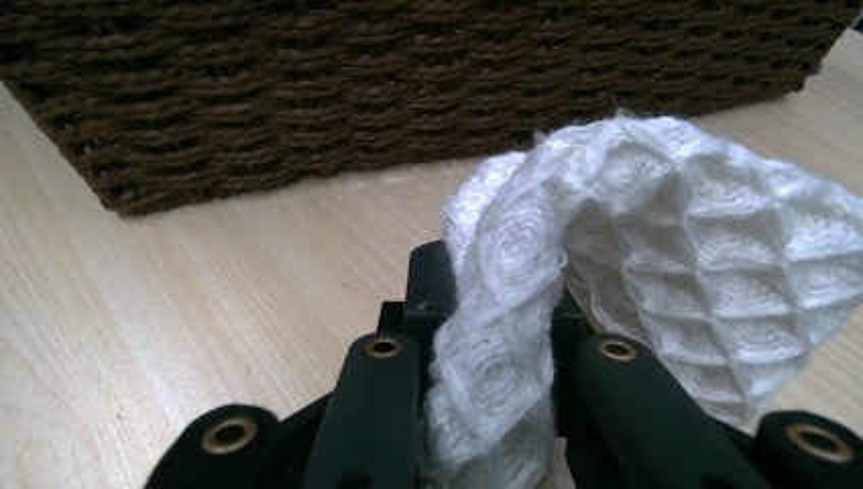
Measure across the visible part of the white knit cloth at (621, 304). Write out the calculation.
Physical size ~ 7.2 cm
Edges: (458, 299), (849, 312)
Apparent size = sqrt((849 - 458)**2 + (312 - 299)**2) = 391 px
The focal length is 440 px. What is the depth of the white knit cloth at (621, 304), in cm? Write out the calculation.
Distance = focal length * physical size / apparent size = 440 * 7.2 / 391 = 8.1 cm
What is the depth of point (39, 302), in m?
0.17
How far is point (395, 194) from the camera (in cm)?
20.7
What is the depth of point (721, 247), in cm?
8.0
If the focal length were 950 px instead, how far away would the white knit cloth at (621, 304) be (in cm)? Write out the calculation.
Distance = focal length * physical size / apparent size = 950 * 7.2 / 391 = 17.5 cm
